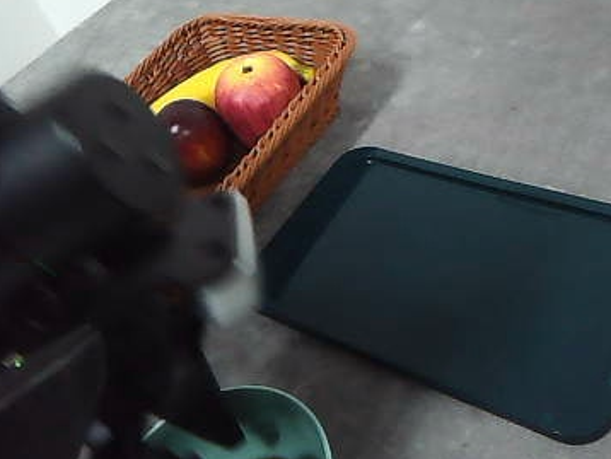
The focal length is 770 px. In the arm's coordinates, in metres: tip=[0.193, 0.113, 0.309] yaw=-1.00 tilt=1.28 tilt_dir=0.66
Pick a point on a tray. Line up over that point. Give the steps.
Tray: pixel (482, 289)
Going straight down, the gripper lands: below the picture
Error right in the picture ≈ -0.016 m
Error up in the picture ≈ 0.251 m
Picture right, in the arm's axes = (cos(yaw), sin(yaw)) = (cos(-1.00), sin(-1.00)) = (0.540, -0.841)
Picture up, in the arm's axes = (-sin(yaw), cos(yaw)) = (0.841, 0.540)
Move = error right · picture right + error up · picture up = -0.016 · (0.540, -0.841) + 0.251 · (0.841, 0.540) = (0.202, 0.149) m
Goal = tip + move = (0.193, 0.113) + (0.202, 0.149) = (0.395, 0.262) m
Length of the move = √(0.202² + 0.149²) = 0.251 m
Lined up to begin with (within 0.02 m)? 0.251 ≥ 0.02, so no
